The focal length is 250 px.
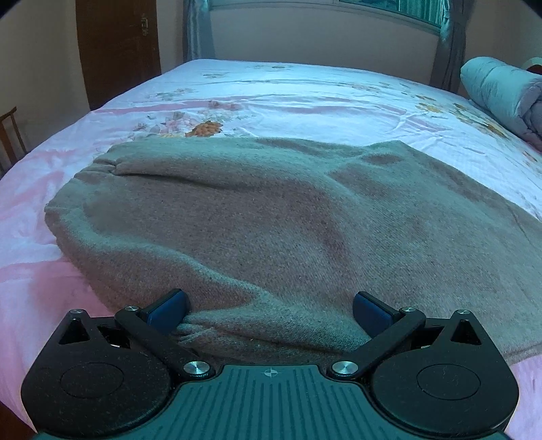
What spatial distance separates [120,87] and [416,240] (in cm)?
214.1

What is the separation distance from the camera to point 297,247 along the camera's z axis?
0.508ft

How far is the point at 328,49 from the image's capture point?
1.24 m

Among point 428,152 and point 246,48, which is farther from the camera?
point 246,48

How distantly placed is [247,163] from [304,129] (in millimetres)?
191

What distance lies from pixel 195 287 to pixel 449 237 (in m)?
0.19

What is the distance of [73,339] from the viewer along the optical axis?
2.62 inches

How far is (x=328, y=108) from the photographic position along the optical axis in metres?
0.41

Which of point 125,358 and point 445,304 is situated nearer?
point 125,358

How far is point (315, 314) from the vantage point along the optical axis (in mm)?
123

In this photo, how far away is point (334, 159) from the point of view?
9.12 inches

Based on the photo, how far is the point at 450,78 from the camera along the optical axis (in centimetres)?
110.6

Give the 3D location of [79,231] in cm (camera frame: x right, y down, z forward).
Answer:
(-13.5, -0.3, 14.0)

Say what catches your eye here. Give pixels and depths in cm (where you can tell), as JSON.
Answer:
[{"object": "rolled grey quilt", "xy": [501, 91]}, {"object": "chair", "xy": [7, 145]}, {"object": "brown door", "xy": [115, 47], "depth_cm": 120.5}, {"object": "pink floral bed sheet", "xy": [305, 94], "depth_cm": 47.6}]

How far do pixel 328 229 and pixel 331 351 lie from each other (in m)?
0.08

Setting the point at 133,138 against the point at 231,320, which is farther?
the point at 133,138

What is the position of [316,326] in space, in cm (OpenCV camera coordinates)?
(2.1, 4.3, 11.5)

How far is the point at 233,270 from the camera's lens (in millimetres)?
143
